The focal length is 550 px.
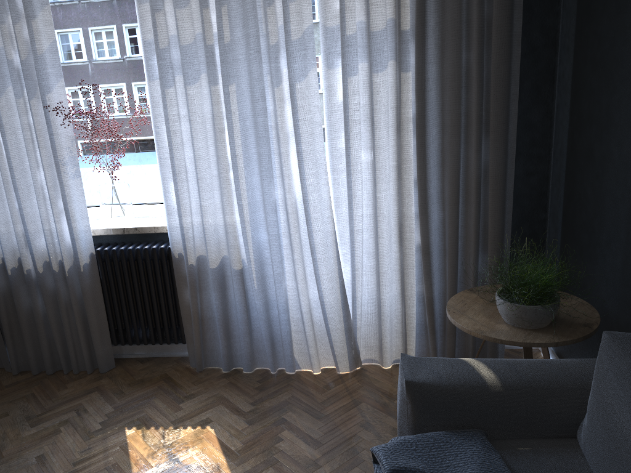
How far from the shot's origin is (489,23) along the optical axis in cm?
256

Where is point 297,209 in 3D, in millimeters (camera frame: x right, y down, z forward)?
(-95, -185, 2847)

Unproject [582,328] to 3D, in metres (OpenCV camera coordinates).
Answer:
(1.01, 0.32, 2.07)

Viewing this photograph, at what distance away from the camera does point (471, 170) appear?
2.72 m

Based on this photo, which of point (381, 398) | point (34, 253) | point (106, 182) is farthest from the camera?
point (106, 182)

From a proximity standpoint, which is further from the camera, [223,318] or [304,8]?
[223,318]

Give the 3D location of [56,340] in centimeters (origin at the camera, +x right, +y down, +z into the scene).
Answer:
(-150, 55, 316)

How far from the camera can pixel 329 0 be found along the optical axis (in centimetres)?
256

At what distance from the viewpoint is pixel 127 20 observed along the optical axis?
3.03m

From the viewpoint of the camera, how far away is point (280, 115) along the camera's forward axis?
8.76 ft

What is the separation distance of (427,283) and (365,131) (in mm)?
861

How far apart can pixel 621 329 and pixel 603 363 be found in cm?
73

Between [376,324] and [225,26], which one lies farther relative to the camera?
[376,324]

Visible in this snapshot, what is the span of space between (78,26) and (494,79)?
7.43ft

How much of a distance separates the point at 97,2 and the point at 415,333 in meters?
2.53

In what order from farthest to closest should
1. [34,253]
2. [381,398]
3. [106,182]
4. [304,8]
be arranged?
[106,182] → [34,253] → [381,398] → [304,8]

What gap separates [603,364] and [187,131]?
2.14 m

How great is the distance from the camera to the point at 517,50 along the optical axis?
259 cm

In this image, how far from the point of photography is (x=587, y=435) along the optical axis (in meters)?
1.56

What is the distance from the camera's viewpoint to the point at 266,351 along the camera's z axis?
3.06 metres

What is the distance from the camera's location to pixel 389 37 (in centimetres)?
260

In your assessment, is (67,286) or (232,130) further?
(67,286)

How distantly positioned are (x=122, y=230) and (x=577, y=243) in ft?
7.88
